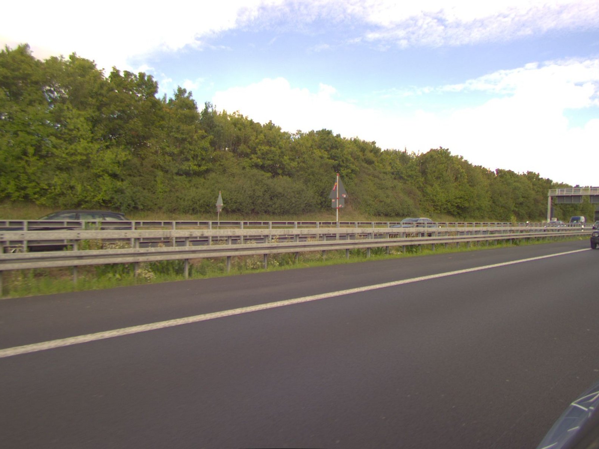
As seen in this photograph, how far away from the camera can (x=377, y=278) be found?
31.0 feet

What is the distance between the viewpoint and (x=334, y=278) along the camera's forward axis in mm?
9343

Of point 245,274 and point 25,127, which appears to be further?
point 25,127

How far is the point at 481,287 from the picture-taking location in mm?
8354

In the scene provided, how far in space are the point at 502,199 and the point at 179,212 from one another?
69.6 m

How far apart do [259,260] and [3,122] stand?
25340 mm

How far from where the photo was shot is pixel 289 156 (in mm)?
42286

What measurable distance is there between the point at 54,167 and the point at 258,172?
58.8 feet

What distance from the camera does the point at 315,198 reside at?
42.2 m

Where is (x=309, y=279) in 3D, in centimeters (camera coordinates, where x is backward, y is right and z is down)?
(-916, 23, 130)

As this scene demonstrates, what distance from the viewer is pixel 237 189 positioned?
3482cm

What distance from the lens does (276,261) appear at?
477 inches

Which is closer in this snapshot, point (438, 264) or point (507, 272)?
point (507, 272)

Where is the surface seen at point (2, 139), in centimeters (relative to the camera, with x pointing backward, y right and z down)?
(-2321, -1916, -532)

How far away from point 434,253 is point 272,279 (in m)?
10.5

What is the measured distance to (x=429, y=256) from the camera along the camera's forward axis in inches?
599

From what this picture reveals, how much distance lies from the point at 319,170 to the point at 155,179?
18.7m

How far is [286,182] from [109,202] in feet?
59.9

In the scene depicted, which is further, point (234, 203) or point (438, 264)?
point (234, 203)

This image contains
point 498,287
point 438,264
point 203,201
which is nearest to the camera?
point 498,287

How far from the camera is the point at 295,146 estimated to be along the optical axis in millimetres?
45514

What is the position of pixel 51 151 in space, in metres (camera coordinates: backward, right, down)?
(-26.29, -18.06, -5.10)

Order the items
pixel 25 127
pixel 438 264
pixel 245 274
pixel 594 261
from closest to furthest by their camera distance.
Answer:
pixel 245 274 → pixel 438 264 → pixel 594 261 → pixel 25 127
